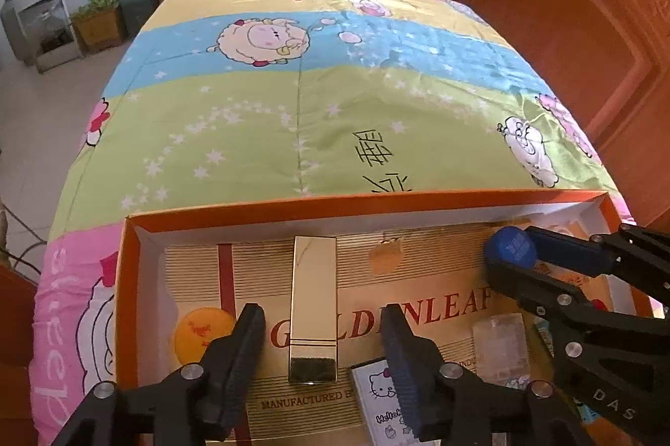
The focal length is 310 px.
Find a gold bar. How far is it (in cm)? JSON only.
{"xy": [314, 346], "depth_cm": 11.1}
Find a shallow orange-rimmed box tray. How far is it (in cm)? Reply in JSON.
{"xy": [183, 262], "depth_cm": 13.1}
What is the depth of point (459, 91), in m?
0.233
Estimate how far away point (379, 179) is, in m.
0.173
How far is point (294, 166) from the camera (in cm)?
17.1
